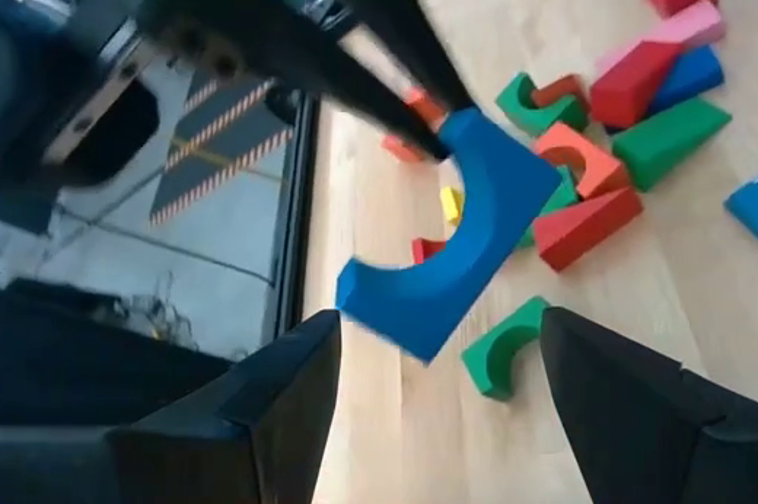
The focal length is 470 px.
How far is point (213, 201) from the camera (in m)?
2.66
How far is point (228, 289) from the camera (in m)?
2.17
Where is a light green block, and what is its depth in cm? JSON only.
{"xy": [653, 146], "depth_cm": 27.5}
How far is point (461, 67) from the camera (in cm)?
44.5
